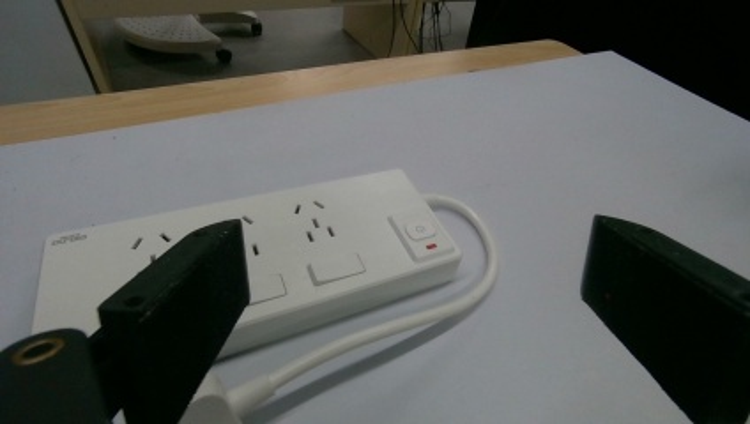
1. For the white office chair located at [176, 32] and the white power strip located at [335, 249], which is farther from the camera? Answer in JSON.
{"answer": "white office chair"}
